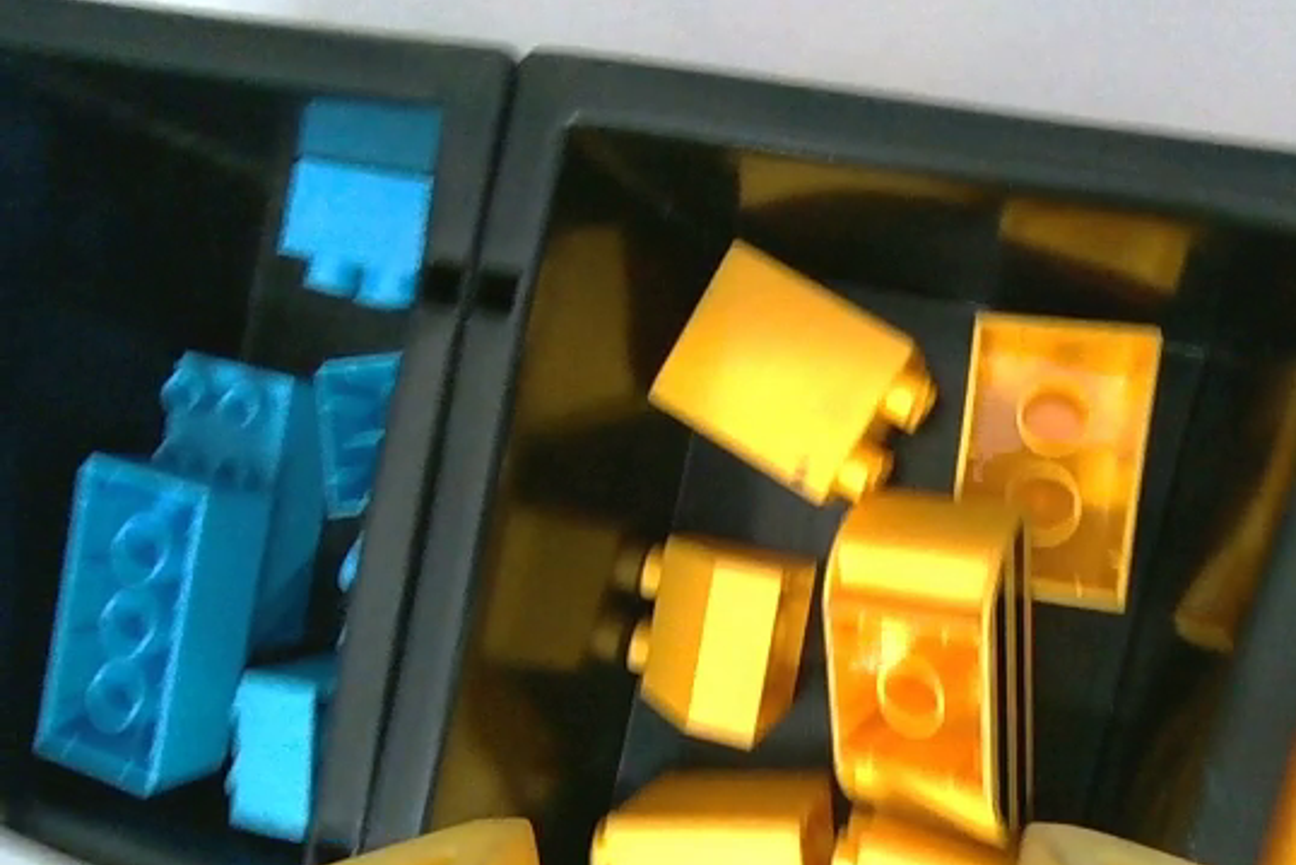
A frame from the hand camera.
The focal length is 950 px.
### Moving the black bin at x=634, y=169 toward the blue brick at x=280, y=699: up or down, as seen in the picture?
Down

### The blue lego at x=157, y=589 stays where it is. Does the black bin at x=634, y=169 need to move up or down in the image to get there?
Down

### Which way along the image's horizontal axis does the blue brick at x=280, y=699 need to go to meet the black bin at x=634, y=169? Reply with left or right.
Right

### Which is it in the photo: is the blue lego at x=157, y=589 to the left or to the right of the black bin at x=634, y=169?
Left

